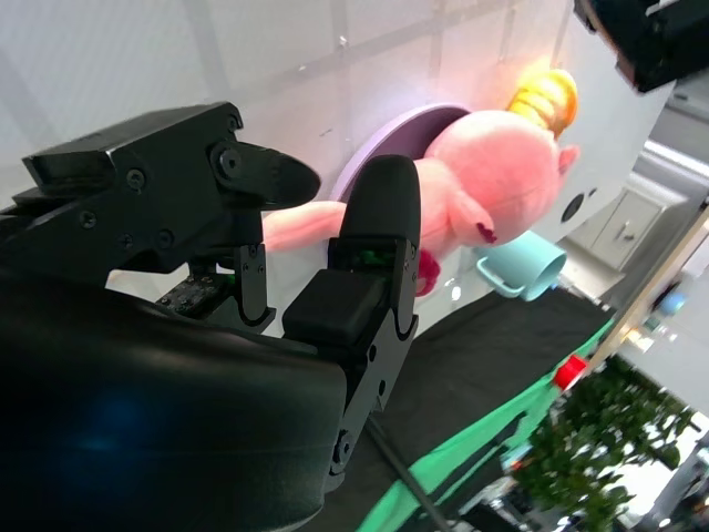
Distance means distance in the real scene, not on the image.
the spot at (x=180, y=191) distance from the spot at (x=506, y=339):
1.042 m
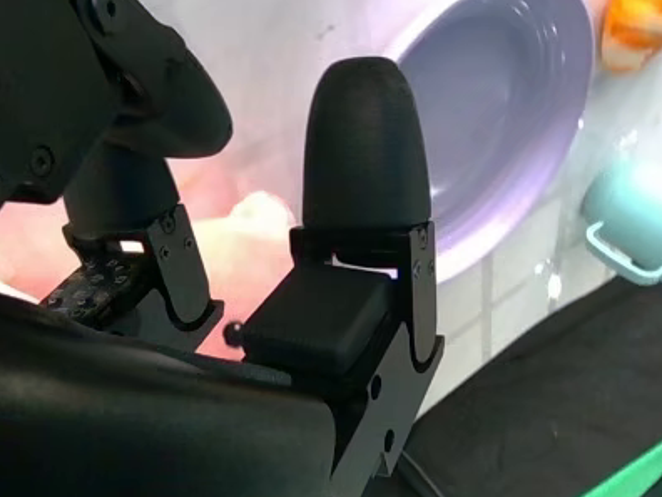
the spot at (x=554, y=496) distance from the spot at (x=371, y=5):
0.715 m
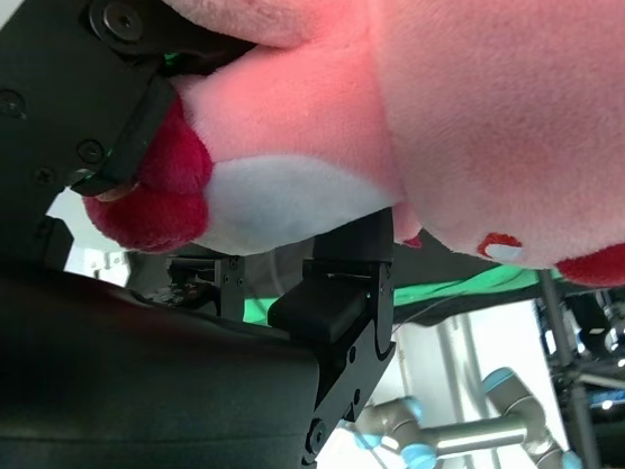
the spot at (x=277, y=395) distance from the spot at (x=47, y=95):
0.060 m
